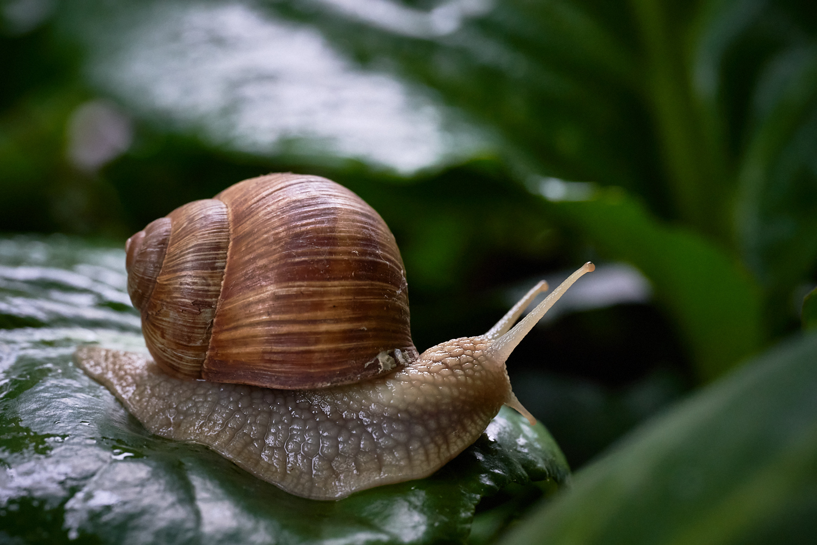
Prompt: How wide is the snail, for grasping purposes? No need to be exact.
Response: 40 mm

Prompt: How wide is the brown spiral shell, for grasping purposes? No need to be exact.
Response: 38 mm

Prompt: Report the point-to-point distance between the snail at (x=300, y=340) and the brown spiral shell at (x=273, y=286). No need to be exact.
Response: 8 mm

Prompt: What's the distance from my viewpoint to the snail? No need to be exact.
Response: 113 mm

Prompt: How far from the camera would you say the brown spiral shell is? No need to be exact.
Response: 114 mm

